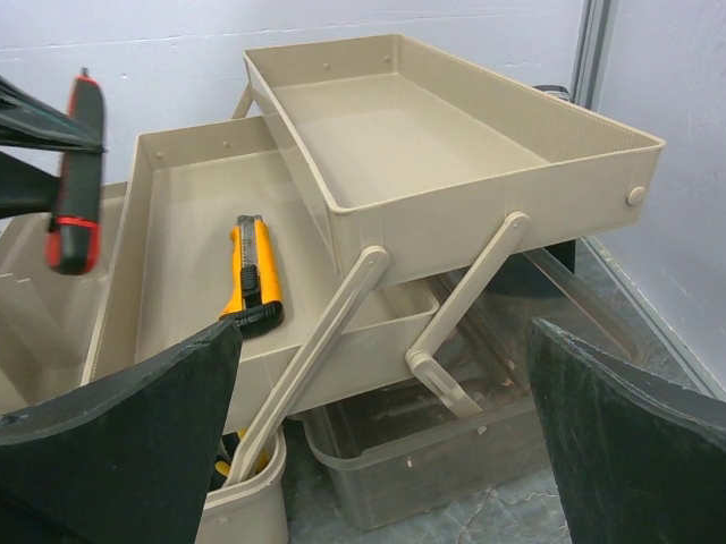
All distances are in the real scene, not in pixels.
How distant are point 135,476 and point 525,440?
0.847ft

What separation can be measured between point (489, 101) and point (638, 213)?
0.17 m

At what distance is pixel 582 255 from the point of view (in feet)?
1.82

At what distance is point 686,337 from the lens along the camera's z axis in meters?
0.48

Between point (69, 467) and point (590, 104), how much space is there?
69.7 cm

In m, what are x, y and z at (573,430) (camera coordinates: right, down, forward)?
(0.048, 0.036, 0.109)

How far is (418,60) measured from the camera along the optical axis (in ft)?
1.57

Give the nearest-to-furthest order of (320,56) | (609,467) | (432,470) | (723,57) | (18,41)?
(609,467)
(432,470)
(723,57)
(320,56)
(18,41)

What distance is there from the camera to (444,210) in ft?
0.68

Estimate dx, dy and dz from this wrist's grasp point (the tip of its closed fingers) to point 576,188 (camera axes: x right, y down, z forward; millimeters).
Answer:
(94, -57, 74)

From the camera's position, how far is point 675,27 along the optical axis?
460 mm

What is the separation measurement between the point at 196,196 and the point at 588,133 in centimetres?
33.8

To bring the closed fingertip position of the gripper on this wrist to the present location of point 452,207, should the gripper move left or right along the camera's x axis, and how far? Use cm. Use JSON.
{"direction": "right", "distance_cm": 3.3}

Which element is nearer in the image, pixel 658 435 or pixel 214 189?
pixel 658 435

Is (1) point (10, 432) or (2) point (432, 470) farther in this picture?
(2) point (432, 470)

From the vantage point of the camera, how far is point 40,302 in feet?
1.41

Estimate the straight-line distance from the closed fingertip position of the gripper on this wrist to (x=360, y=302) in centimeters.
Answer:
6.3

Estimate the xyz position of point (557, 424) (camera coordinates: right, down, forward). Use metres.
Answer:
(0.049, 0.038, 0.120)

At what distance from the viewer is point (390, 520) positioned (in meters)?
0.32

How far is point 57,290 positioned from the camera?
52.5 centimetres

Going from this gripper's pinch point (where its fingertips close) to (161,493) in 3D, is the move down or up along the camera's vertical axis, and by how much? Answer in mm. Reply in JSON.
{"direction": "down", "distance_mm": 27}

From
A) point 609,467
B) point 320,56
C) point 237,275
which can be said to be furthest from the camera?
point 320,56

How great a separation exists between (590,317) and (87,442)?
0.33 m

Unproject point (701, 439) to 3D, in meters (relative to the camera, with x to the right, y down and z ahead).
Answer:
(0.046, 0.023, 0.064)

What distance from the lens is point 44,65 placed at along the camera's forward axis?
23.92 inches

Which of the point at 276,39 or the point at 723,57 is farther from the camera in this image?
the point at 276,39

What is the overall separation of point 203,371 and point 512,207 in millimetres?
153
